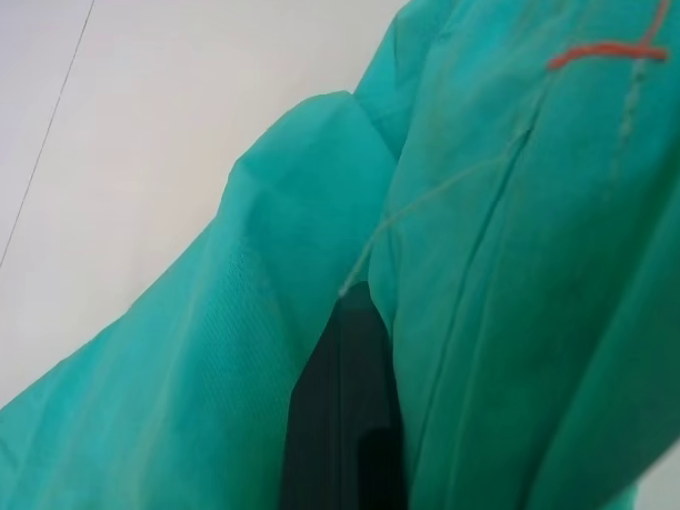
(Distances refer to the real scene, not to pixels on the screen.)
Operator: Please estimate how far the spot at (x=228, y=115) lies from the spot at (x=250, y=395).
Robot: 0.153 m
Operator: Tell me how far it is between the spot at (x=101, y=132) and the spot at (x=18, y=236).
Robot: 0.062 m
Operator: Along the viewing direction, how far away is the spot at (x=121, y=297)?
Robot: 0.166 m
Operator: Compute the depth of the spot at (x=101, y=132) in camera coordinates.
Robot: 0.218 m
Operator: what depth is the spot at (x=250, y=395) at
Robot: 0.077 m
